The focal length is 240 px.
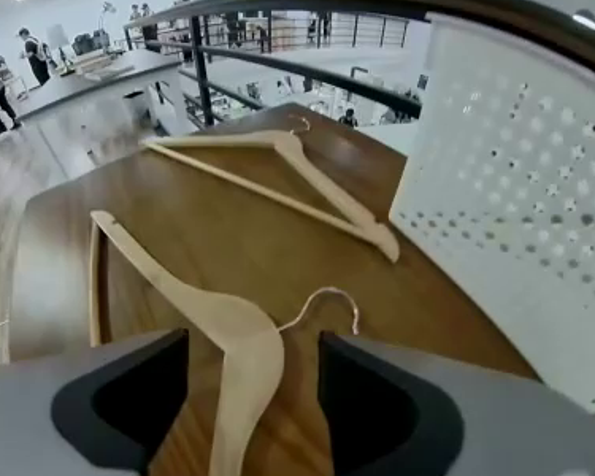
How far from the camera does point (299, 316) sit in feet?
0.70

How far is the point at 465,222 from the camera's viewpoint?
0.715 ft

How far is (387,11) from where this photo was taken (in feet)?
1.08

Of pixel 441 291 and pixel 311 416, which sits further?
pixel 441 291

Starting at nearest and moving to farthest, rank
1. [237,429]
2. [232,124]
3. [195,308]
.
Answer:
[237,429]
[195,308]
[232,124]

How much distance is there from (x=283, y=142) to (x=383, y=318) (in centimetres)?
30.1

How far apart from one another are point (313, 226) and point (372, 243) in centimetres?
6.9

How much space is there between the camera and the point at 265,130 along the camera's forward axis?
0.43 metres

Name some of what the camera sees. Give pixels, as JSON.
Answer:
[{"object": "hanger", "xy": [237, 348]}]

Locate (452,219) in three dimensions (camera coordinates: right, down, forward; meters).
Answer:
(0.157, -0.016, 0.228)

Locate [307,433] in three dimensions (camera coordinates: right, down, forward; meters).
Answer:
(0.012, 0.143, 0.154)

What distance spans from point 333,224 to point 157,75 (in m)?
1.14

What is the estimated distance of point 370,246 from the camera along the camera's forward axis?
10.53 inches

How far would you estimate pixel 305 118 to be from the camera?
47.7 cm

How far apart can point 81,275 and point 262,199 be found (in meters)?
0.24

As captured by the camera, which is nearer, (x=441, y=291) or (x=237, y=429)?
(x=237, y=429)

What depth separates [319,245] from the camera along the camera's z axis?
0.27 metres

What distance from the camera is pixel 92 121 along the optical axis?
2.04 metres
